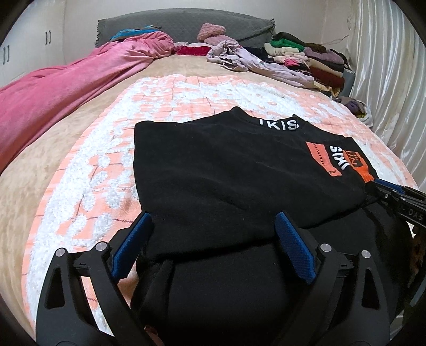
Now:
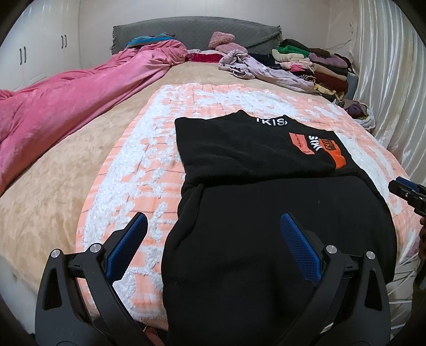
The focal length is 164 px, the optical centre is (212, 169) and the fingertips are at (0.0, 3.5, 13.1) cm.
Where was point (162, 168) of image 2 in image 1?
[108, 215]
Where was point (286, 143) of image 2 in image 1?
[307, 160]
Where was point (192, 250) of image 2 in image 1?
out of view
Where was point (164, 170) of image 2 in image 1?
[111, 220]
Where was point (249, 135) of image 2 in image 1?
[253, 148]
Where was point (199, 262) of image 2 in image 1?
out of view
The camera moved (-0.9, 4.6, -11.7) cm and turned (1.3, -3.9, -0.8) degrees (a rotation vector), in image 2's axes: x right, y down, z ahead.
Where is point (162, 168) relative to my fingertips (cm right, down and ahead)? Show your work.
Match in image 1: (108, 215)
Lens distortion: too large to triangulate
Depth by eye: about 24.8 cm
Right of the camera: about -7.9 cm
Down from the camera: about -0.2 cm
Offset = (right, down, depth) - fingertips = (-7.9, -0.2, 24.8) - (0.0, 3.5, 13.1) = (-7.9, -3.7, 11.7) cm
Between the fingers? no
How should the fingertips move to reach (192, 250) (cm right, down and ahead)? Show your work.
Match in image 1: out of view, so can't triangulate
Depth by eye: about 14.8 cm
Right of the camera: about -2.0 cm
Down from the camera: about 8.0 cm
Offset = (right, down, depth) - fingertips = (-2.0, 8.0, 14.8) - (0.0, 3.5, 13.1) = (-2.0, 4.5, 1.7) cm
Between the fingers? no
